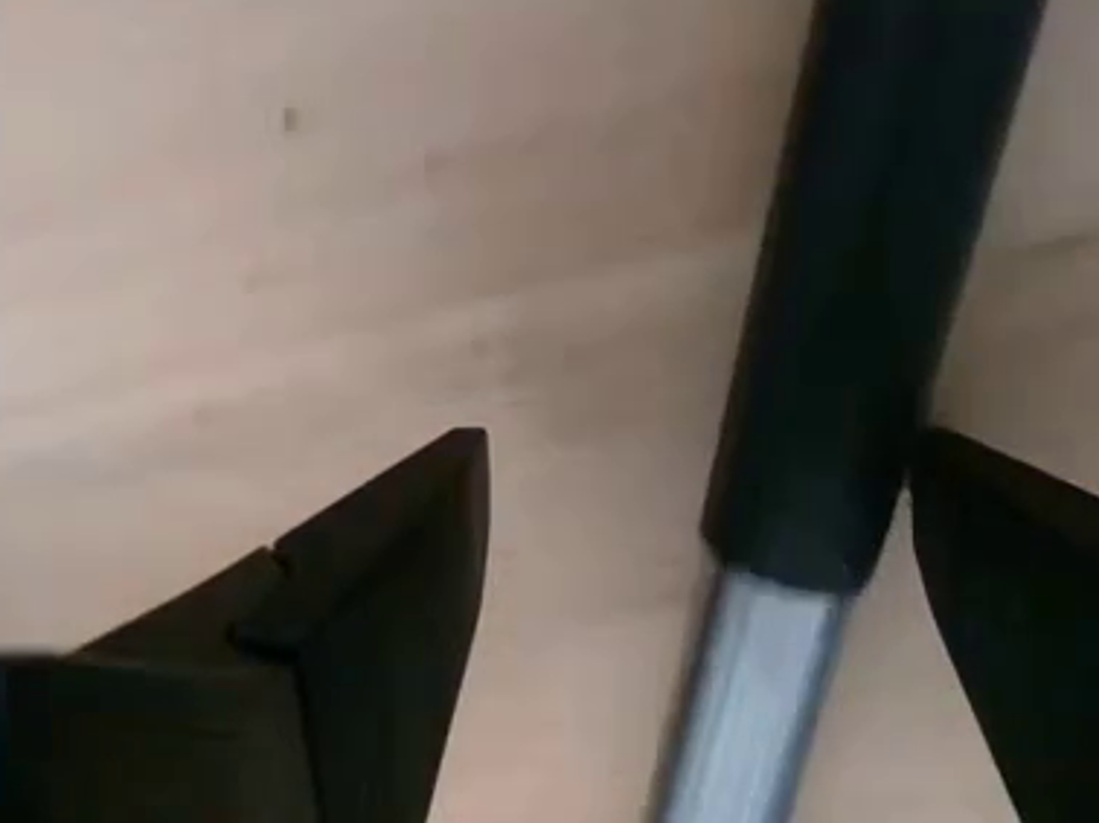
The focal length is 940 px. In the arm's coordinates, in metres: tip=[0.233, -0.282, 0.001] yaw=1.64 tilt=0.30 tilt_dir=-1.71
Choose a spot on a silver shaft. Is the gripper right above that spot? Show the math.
Silver shaft: pixel (774, 626)
Where the gripper would land: (705, 477)
Gap right in the picture: about 0.010 m
Gap up in the picture: about -0.014 m
Picture right, in the arm's axes = (cos(yaw), sin(yaw)) = (cos(1.64), sin(1.64)) = (-0.069, 0.998)
Picture up, in the arm's axes = (-sin(yaw), cos(yaw)) = (-0.998, -0.069)
Move = gap right * picture right + gap up * picture up = 0.010 * (-0.069, 0.998) + (-0.014) * (-0.998, -0.069) = (0.013, 0.011) m
New position = tip + move = (0.233, -0.282) + (0.013, 0.011) = (0.246, -0.271) m
Distance to move = sqrt(0.013^2 + 0.011^2) = 0.017 m
Lined up (within 0.02 m)? 0.017 < 0.02, so yes
